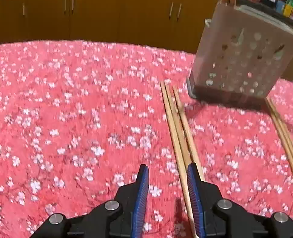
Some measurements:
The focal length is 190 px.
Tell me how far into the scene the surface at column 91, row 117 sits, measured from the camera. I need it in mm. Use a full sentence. In this image, the depth of the surface at column 91, row 117 is roughly 214 millimetres.
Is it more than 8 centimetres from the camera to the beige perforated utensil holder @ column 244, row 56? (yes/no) Yes.
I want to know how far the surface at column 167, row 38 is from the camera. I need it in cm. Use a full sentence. Measured from the camera, the surface at column 167, row 38 is 130.1 centimetres away.
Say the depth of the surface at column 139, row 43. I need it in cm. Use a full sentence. Seen from the camera, the surface at column 139, row 43 lies at a depth of 132.8 centimetres.
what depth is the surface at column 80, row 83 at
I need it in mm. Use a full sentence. From the lens, the surface at column 80, row 83 is about 257 millimetres away.
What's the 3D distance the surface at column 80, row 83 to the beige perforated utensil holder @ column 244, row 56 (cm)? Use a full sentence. The direct distance between the surface at column 80, row 83 and the beige perforated utensil holder @ column 244, row 56 works out to 22.8 centimetres.
